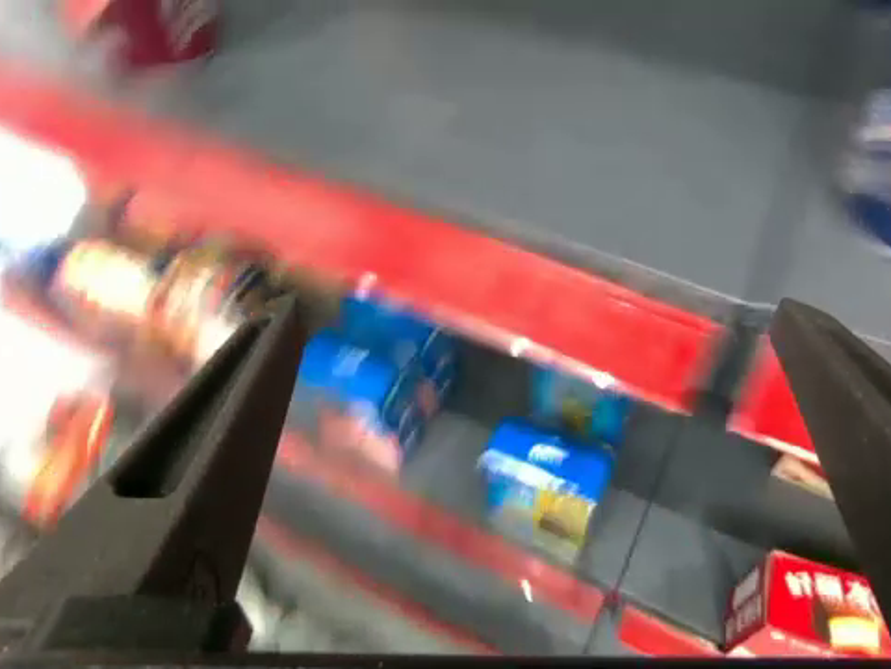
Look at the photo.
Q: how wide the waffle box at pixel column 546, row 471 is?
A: 9.4 cm.
